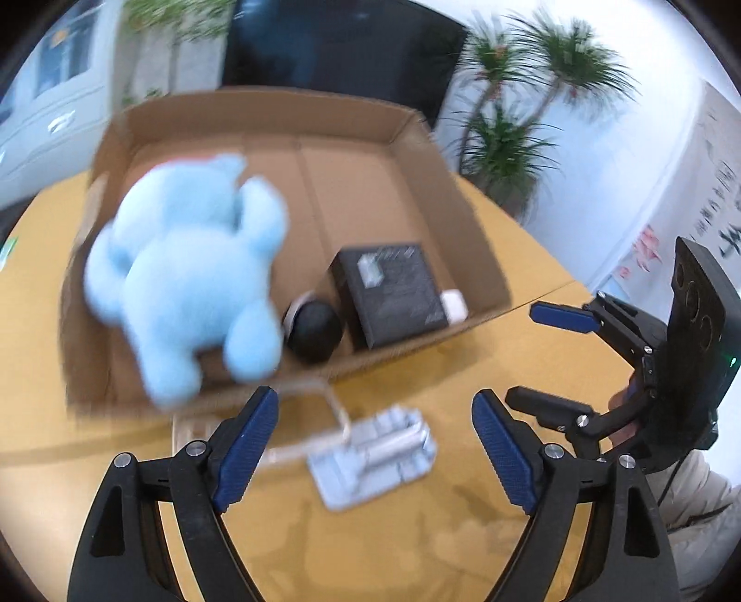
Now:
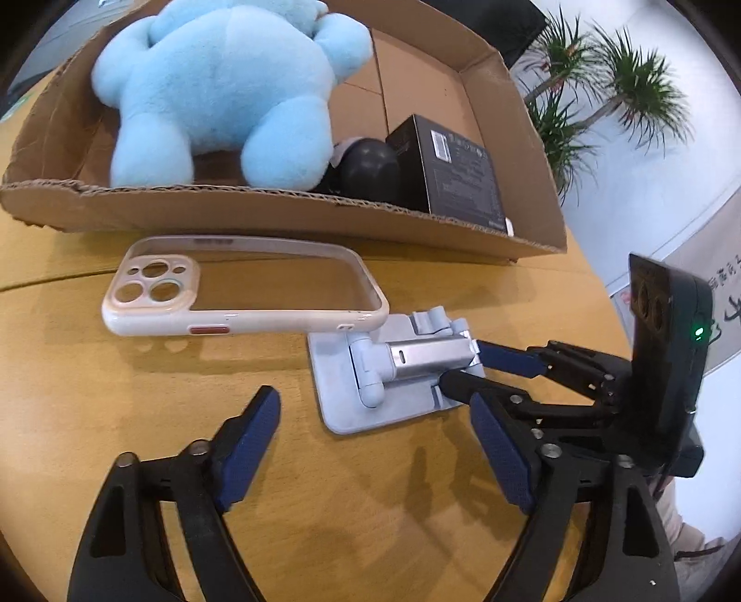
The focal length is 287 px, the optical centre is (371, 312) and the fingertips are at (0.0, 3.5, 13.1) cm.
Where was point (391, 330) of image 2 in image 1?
[360, 435]
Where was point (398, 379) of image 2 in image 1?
[371, 469]
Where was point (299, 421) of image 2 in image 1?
[311, 507]
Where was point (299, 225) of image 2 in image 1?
[279, 383]
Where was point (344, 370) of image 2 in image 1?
[332, 471]
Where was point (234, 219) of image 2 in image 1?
[237, 396]
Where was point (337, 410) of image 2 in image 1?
[333, 497]
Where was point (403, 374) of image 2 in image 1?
[373, 465]
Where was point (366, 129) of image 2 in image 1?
[308, 269]
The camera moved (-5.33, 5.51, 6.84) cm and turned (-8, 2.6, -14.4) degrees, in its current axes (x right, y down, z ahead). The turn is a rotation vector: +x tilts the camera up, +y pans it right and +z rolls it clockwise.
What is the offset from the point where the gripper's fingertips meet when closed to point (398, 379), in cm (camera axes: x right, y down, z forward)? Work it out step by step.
Match in image 1: (371, 469)
Lens distortion: too large to triangulate
Estimated depth ≈ 14.8 cm
Right of the camera = (x − centre x) × depth ÷ focal length = (398 − 371) × 14.8 ÷ 287 = 1.4 cm
Down from the camera = (y − centre y) × depth ÷ focal length = (379 − 312) × 14.8 ÷ 287 = 3.5 cm
From the fingertips = (right, down, depth) − fingertips = (1.4, 3.5, 14.8) − (0.0, 3.5, 13.1) = (1.4, 0.0, 1.7) cm
Between the fingers? no
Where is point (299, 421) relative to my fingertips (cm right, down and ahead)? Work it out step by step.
Match in image 1: (311, 507)
Lens distortion: too large to triangulate
Estimated depth ≈ 13.2 cm
Right of the camera ≈ -3.6 cm
Down from the camera ≈ 5.4 cm
From the fingertips = (right, down, depth) − fingertips = (-3.6, 5.4, 13.2) − (0.0, 3.5, 13.1) = (-3.6, 1.9, 0.1) cm
Between the fingers? no
